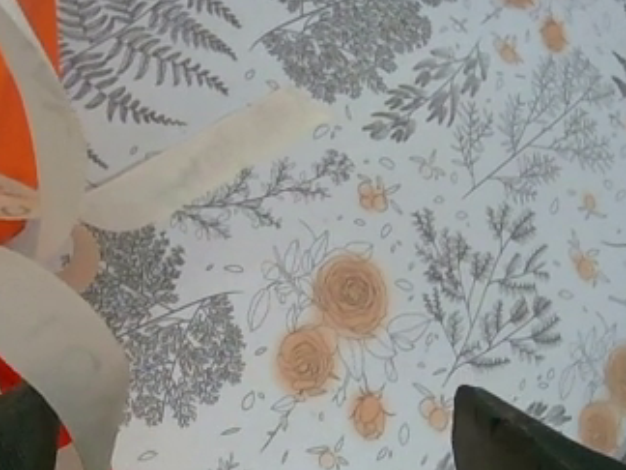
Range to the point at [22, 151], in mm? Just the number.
258
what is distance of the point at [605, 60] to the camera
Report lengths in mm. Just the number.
504
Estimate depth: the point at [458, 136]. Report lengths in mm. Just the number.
420
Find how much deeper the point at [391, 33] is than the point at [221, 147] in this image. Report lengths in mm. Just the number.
75
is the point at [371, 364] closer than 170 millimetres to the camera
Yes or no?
no
